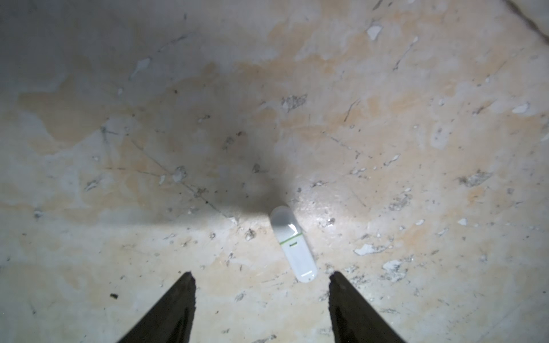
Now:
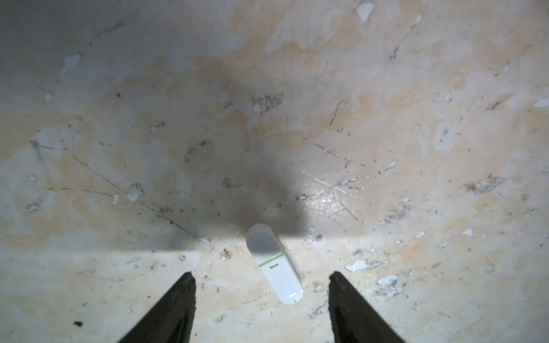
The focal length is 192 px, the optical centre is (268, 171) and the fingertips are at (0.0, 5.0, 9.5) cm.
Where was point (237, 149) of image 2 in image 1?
[267, 140]
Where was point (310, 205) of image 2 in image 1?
[326, 191]
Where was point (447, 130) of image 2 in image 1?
[441, 130]
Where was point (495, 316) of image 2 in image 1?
[491, 306]
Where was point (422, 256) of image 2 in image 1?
[422, 242]
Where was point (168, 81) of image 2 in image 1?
[216, 81]
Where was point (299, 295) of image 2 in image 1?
[314, 273]
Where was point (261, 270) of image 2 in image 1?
[281, 248]
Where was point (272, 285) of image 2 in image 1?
[290, 263]
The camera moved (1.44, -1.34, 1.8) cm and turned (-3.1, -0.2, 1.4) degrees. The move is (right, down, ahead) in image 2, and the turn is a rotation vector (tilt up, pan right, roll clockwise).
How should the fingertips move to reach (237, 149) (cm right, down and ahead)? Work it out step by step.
Same point in image 1: (267, 140)
Lens distortion: small
Without the rotation = (267, 140) rotated by (3.1, 0.2, -1.4) degrees = (267, 129)
Shift in x = 267 − 237 = 30 px
Pixels from centre = 267 − 268 = -1 px
Depth = (focal length × move right − pixels from centre × move ahead) / shift = (192 × 1.44 − (-1) × 1.8) / 30 = (276.48 − (-1.8)) / 30 = 278.28 / 30 = 9.3 cm
Right of the camera = (x − centre x) × depth / focal length = (237 − 268) × 9.3 / 192 = -1.5 cm
Down from the camera = (y − centre y) × depth / focal length = (149 − 171) × 9.3 / 192 = -1.1 cm
Offset = (right, down, depth) − fingertips = (-1.5, -1.1, 9.3) − (0.0, 5.0, 9.5) = (-1.5, -6.1, -0.2) cm
Between the fingers? no
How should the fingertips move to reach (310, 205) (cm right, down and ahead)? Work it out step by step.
Same point in image 1: (326, 191)
Lens distortion: small
Without the rotation = (326, 191) rotated by (3.1, 0.2, -1.4) degrees = (327, 179)
Shift in y = 179 − 205 = -26 px
Pixels from centre = 179 − 171 = 8 px
Depth = (focal length × move down − pixels from centre × move ahead) / shift = (192 × (-1.34) − 8 × 1.8) / (-26) = (-257.28 − 14.4) / (-26) = -271.68 / (-26) = 10.4 cm
Right of the camera = (x − centre x) × depth / focal length = (310 − 268) × 10.4 / 192 = 2.3 cm
Down from the camera = (y − centre y) × depth / focal length = (205 − 171) × 10.4 / 192 = 1.8 cm
Offset = (right, down, depth) − fingertips = (2.3, 1.8, 10.4) − (0.0, 5.0, 9.5) = (2.3, -3.2, 0.9) cm
Between the fingers? no
